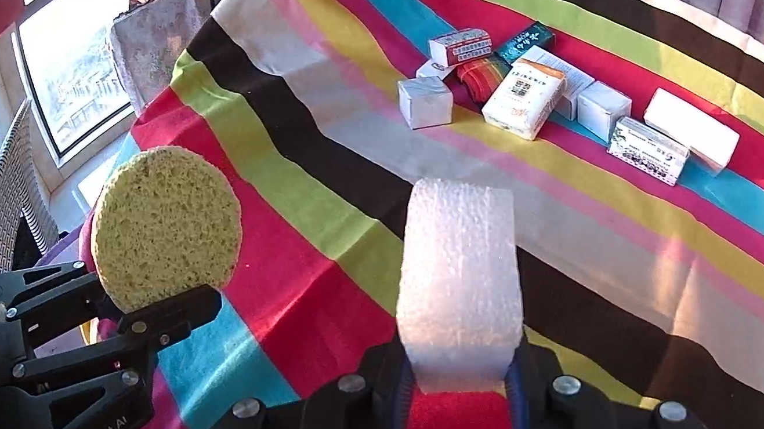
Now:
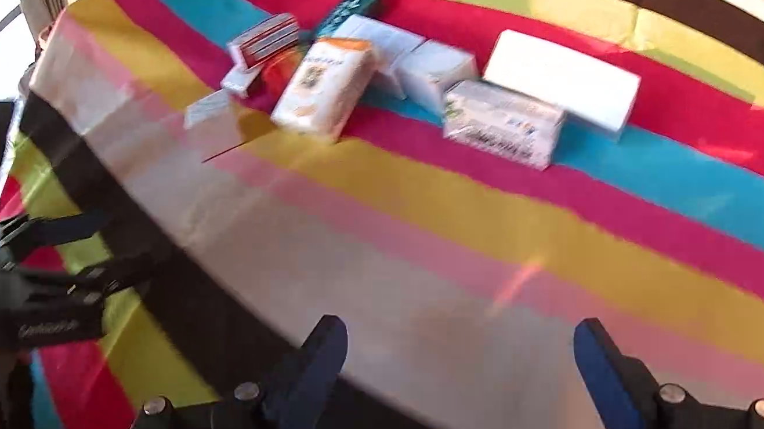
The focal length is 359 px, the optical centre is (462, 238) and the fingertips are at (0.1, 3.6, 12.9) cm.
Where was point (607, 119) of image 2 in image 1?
[717, 160]
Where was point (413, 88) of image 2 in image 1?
[584, 114]
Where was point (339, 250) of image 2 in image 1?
[555, 210]
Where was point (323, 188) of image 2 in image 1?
[534, 168]
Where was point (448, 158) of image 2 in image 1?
[613, 167]
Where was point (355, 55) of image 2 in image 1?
[555, 81]
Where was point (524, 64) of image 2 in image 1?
[669, 113]
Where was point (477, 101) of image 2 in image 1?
[636, 133]
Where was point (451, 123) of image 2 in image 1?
[615, 144]
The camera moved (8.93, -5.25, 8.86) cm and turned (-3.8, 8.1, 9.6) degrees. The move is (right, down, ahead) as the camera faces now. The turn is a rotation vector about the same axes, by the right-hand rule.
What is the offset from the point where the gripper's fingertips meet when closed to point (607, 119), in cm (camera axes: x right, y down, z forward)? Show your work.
Match in image 1: (717, 160)
Lens distortion: too large to triangulate
Depth by eye ≈ 19.9 cm
Right of the camera ≈ 8.9 cm
Down from the camera ≈ -7.3 cm
Offset = (right, down, depth) - fingertips = (8.9, -7.3, 19.9) - (0.1, 3.6, 12.9) = (8.8, -10.9, 7.0) cm
Would closing now pinch that exact spot? no
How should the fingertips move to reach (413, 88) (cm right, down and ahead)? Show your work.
Match in image 1: (584, 114)
Lens distortion: too large to triangulate
Depth by eye ≈ 24.5 cm
Right of the camera ≈ -3.6 cm
Down from the camera ≈ -11.0 cm
Offset = (right, down, depth) - fingertips = (-3.6, -11.0, 24.5) - (0.1, 3.6, 12.9) = (-3.7, -14.6, 11.6) cm
Would closing now pinch that exact spot? no
